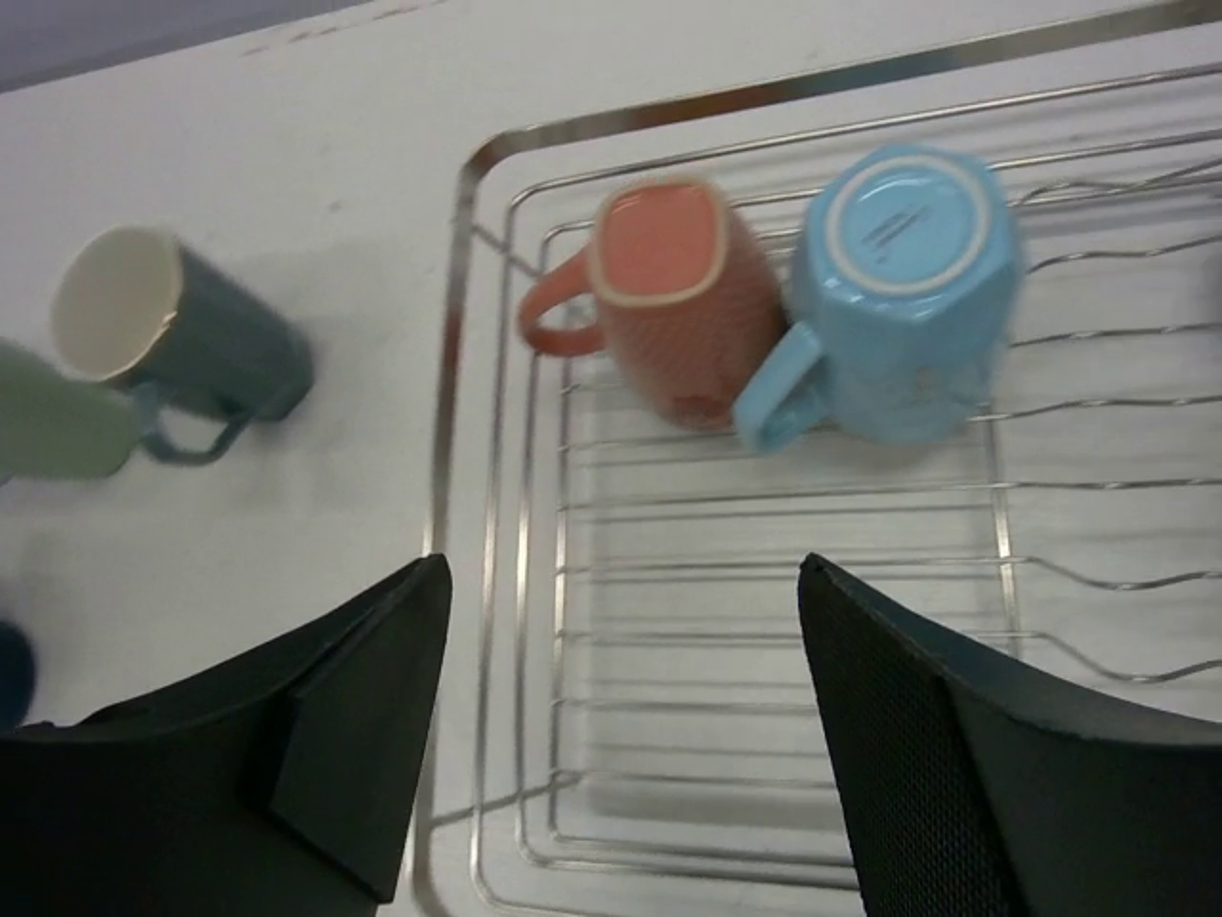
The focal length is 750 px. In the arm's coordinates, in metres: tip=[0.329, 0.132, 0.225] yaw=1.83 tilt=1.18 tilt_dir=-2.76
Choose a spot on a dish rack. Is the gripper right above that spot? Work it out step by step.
Dish rack: at (455, 383)
Going straight down, the gripper lands at: (761, 633)
Gap right in the picture ~ -0.102 m
Gap up in the picture ~ 0.093 m
Picture right, in the arm's axes = (cos(yaw), sin(yaw)) = (cos(1.83), sin(1.83)) = (-0.256, 0.967)
Picture up, in the arm's axes = (-sin(yaw), cos(yaw)) = (-0.967, -0.256)
Move = gap right * picture right + gap up * picture up = -0.102 * (-0.256, 0.967) + 0.093 * (-0.967, -0.256) = (-0.064, -0.122) m
Target = tip + move = (0.329, 0.132) + (-0.064, -0.122) = (0.265, 0.010) m
Distance to move = sqrt((-0.064)**2 + (-0.122)**2) = 0.138 m
Lined up (within 0.02 m)? 0.138 >= 0.02, so no
